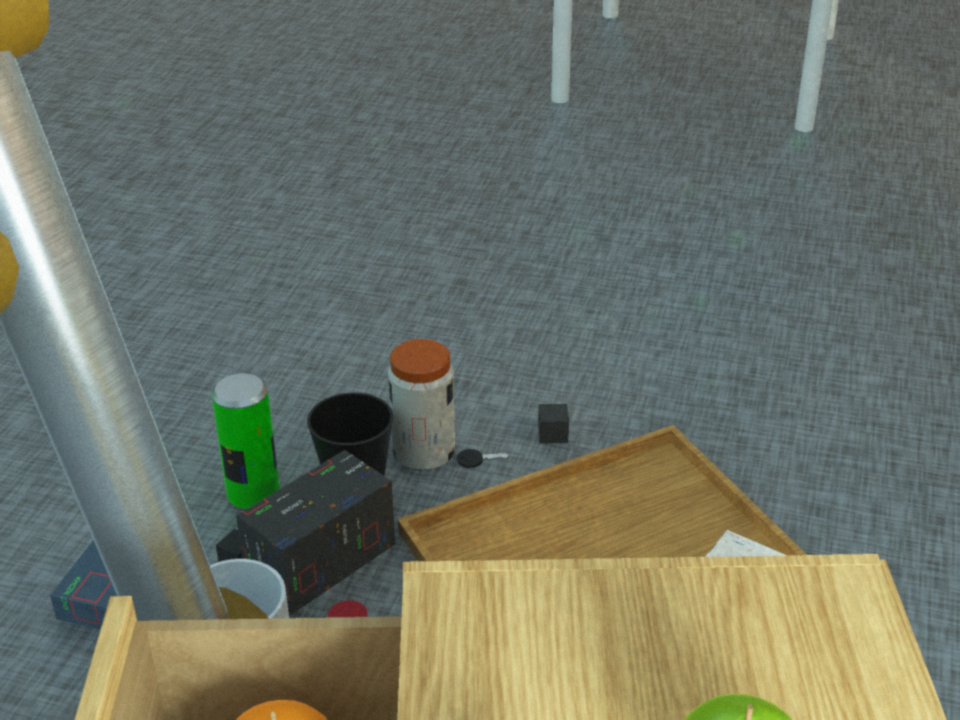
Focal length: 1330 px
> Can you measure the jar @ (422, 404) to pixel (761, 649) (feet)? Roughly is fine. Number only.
2
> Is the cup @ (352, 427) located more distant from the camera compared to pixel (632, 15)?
no
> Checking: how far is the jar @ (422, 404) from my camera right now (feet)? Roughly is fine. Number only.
4
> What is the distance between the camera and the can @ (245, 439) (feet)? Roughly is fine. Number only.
4
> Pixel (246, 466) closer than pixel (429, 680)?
no
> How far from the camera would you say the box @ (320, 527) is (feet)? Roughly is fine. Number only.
4
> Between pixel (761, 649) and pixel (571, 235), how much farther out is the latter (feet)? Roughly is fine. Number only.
3
